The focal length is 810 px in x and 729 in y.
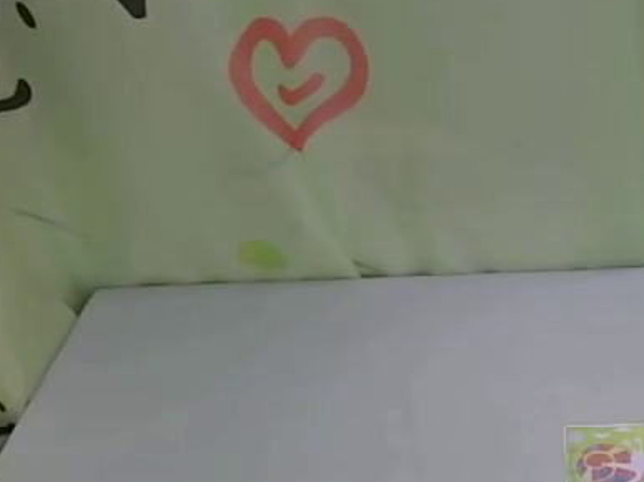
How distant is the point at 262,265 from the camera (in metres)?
0.77

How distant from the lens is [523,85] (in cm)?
61.4

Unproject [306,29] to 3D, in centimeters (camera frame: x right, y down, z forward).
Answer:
(-0.6, -16.8, 62.6)

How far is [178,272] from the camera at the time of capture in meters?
0.80

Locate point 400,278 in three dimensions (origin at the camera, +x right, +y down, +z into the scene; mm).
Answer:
(73, 39, 758)

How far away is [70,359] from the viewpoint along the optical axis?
2.400ft

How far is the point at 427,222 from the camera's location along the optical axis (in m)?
0.70

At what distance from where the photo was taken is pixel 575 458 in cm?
55.0

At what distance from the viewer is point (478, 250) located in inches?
28.40

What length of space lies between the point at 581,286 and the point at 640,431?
18.0 centimetres

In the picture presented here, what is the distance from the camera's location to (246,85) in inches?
24.72

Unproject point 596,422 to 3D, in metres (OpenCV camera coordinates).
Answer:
(0.201, 0.150, 0.567)

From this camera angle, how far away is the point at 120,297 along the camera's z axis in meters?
0.80
